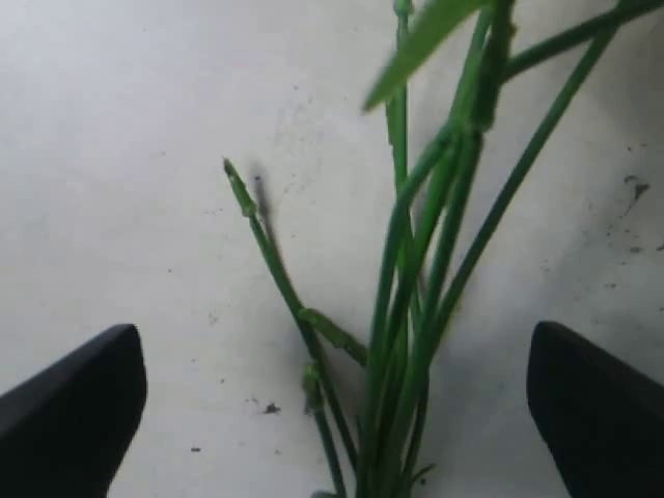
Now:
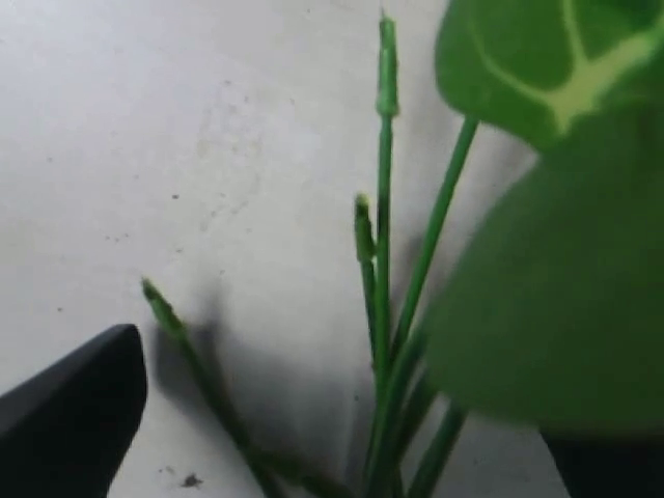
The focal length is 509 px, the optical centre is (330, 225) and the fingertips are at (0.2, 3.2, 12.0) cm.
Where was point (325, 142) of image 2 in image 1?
[370, 128]
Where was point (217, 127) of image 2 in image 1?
[288, 122]
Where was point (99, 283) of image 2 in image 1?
[200, 248]
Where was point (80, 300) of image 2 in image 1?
[185, 262]
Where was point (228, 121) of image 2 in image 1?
[297, 118]
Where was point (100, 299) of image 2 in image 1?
[200, 260]
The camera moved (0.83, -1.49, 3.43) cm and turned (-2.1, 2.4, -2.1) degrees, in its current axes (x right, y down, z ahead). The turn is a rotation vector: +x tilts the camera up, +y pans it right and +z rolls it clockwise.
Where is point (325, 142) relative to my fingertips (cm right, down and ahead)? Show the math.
In image 1: (370, 128)
Lens distortion: small
Corrected for the turn = (370, 128) rotated by (2.1, -2.4, 2.1) degrees = (353, 110)
Parallax in y = 110 - 142 = -32 px
Pixels from centre = 110 - 225 = -115 px
Depth = (focal length * move down - pixels from centre * move ahead) / parallax = (509 * (-1.49) - (-115) * 3.43) / (-32) = (-758.41 - (-394.45)) / (-32) = -363.96 / (-32) = 11.4 cm
Right of the camera = (x - centre x) * depth / focal length = (325 - 330) * 11.4 / 509 = -0.1 cm
Down from the camera = (y - centre y) * depth / focal length = (142 - 225) * 11.4 / 509 = -1.9 cm
Offset = (right, down, depth) - fingertips = (-0.1, -1.9, 11.4) - (0.2, 3.2, 12.0) = (-0.3, -5.1, -0.6) cm
Would closing now pinch that exact spot? no
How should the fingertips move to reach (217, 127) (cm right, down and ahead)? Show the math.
In image 1: (288, 122)
Lens distortion: small
Corrected for the turn = (288, 122) rotated by (2.1, -2.4, 2.1) degrees = (270, 100)
Parallax in x = 270 - 217 = 53 px
Pixels from centre = 270 - 330 = -60 px
Depth = (focal length * move right - pixels from centre * move ahead) / parallax = (509 * 0.83 - (-60) * 3.43) / 53 = (422.47 - (-205.8)) / 53 = 628.27 / 53 = 11.9 cm
Right of the camera = (x - centre x) * depth / focal length = (217 - 330) * 11.9 / 509 = -2.6 cm
Down from the camera = (y - centre y) * depth / focal length = (127 - 225) * 11.9 / 509 = -2.3 cm
Offset = (right, down, depth) - fingertips = (-2.6, -2.3, 11.9) - (0.2, 3.2, 12.0) = (-2.8, -5.5, -0.1) cm
Would closing now pinch that exact spot? no
